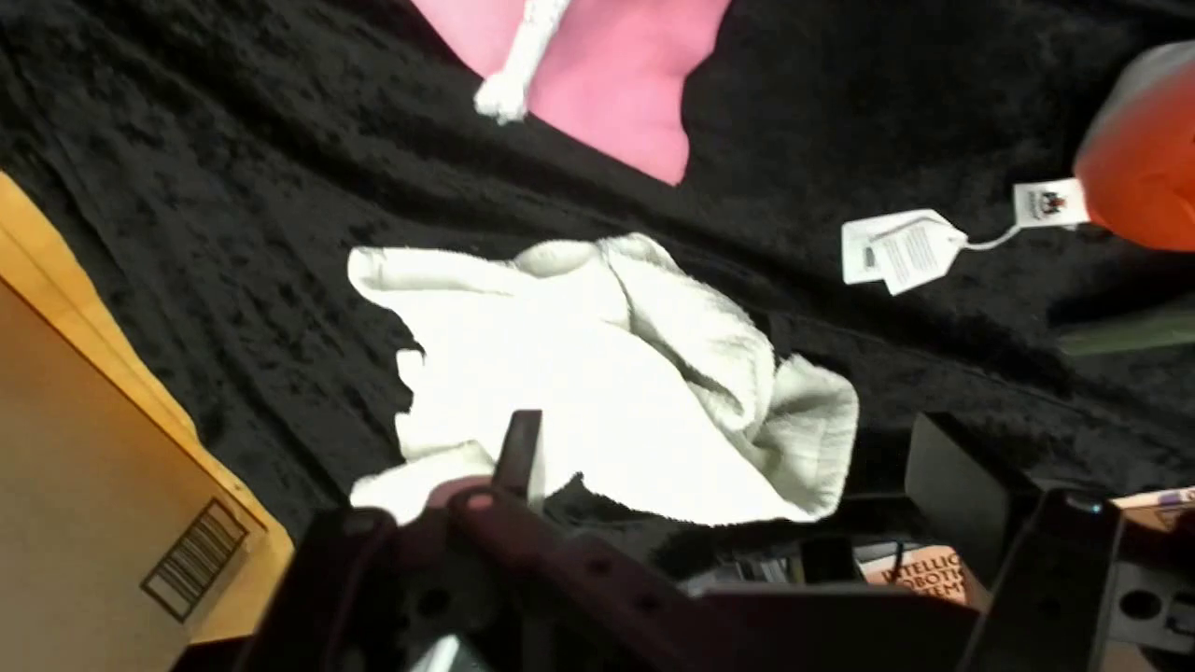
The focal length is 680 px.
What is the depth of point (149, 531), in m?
0.440
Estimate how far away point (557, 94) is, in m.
0.265
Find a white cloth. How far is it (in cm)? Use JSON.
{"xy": [580, 373], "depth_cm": 33.2}
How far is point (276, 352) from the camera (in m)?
0.409
